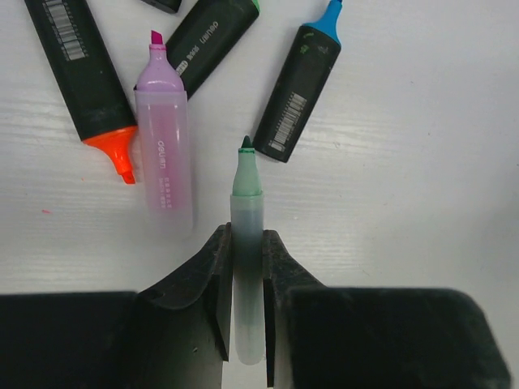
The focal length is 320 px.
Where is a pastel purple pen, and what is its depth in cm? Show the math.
Location: (160, 96)
Edges: (155, 31), (172, 233)
Size in pixels = sqrt((172 - 155)^2 + (233 - 31)^2) = 203 px
Physical size: about 10.1 cm
Depth = focal length * physical size / size in pixels = 320 * 10.1 / 203 = 15.9 cm
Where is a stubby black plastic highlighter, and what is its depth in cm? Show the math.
Location: (310, 60)
Edges: (282, 69), (323, 86)
Size in pixels = sqrt((323 - 282)^2 + (86 - 69)^2) = 44 px
Physical size: about 2.5 cm
Depth = focal length * physical size / size in pixels = 320 * 2.5 / 44 = 18.2 cm
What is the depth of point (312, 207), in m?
0.207
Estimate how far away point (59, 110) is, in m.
0.157
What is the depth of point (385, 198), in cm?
22.1
